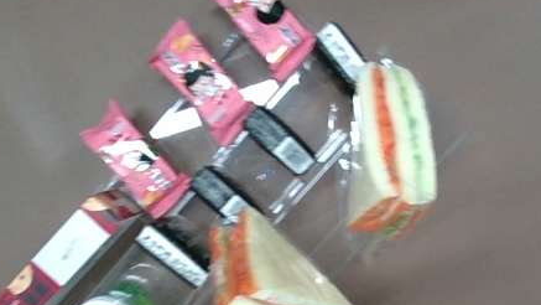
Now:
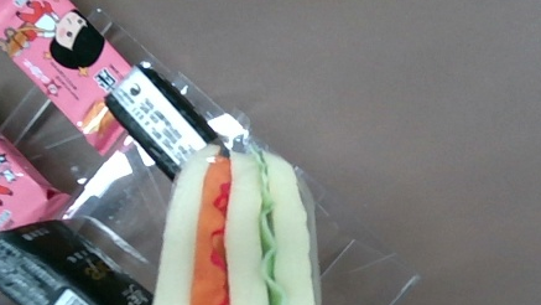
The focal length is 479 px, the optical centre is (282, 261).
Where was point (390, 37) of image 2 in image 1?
[447, 10]
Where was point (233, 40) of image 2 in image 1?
[348, 10]
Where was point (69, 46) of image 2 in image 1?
[267, 11]
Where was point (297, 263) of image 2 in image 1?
[419, 110]
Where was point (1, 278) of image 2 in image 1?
[254, 129]
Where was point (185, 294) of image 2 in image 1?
[373, 118]
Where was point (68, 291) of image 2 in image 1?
[288, 138]
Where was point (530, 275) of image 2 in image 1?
[529, 168]
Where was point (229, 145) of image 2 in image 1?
[377, 62]
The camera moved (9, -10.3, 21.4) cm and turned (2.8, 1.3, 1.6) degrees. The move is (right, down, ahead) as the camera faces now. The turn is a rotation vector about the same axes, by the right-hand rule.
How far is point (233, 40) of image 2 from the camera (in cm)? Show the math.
Match in image 1: (348, 10)
Lens distortion: small
With the camera's turn undone = (348, 10) rotated by (-2.8, -1.3, -1.6) degrees = (329, 38)
Parallax in x = 329 - 233 = 96 px
Pixels from centre = 329 - 282 = 47 px
Depth = (focal length * move right - pixels from centre * move ahead) / parallax = (479 * 9 - 47 * 21.4) / 96 = (4311 - 1005.8) / 96 = 3305.2 / 96 = 34.4 cm
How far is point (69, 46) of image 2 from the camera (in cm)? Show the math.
Match in image 1: (267, 11)
Lens distortion: small
With the camera's turn undone = (267, 11) rotated by (-2.8, -1.3, -1.6) degrees = (250, 40)
Parallax in x = 250 - 69 = 181 px
Pixels from centre = 250 - 282 = -32 px
Depth = (focal length * move right - pixels from centre * move ahead) / parallax = (479 * 9 - (-32) * 21.4) / 181 = (4311 - (-684.8)) / 181 = 4995.8 / 181 = 27.6 cm
